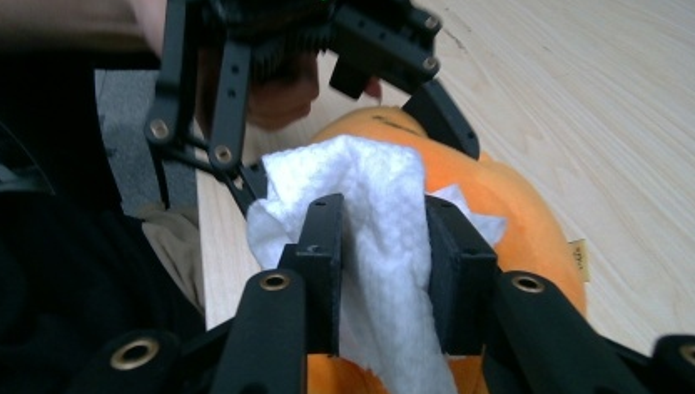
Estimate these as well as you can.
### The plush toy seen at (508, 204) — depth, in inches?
4

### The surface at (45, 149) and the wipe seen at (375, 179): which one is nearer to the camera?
wipe seen at (375, 179)

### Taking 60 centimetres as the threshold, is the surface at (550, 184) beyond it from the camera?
No

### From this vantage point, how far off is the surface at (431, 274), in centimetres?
8

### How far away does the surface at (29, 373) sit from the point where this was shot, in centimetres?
20

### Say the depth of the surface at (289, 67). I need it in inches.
7

